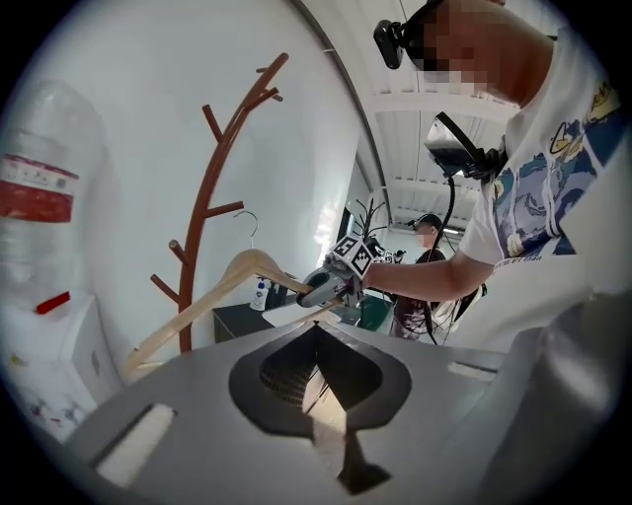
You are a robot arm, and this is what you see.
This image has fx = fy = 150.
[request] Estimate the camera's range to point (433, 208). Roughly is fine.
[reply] 130 inches
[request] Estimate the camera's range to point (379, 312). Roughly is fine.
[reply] 81 inches
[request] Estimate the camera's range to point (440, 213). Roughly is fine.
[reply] 133 inches
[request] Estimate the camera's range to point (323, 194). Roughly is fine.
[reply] 44 inches
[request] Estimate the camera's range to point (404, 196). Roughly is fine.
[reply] 128 inches
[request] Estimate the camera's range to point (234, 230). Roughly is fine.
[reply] 24 inches
